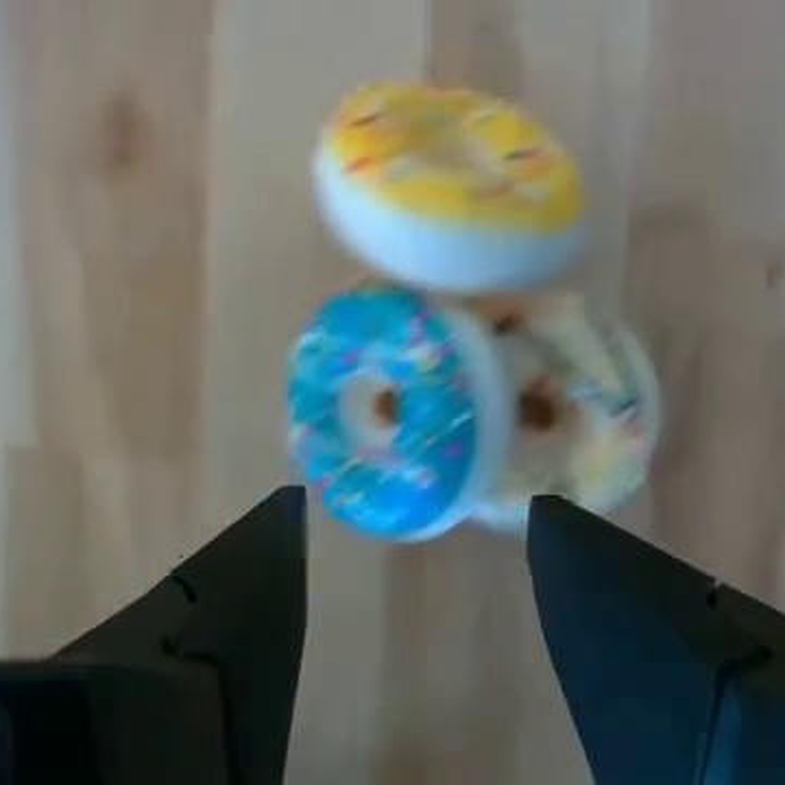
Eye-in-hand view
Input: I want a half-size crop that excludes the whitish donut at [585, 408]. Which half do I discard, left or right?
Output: right
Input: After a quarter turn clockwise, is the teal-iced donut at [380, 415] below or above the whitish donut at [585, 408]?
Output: above
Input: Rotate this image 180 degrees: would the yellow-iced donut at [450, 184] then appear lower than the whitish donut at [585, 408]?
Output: yes
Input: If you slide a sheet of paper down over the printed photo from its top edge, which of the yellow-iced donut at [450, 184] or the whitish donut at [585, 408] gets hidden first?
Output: the yellow-iced donut
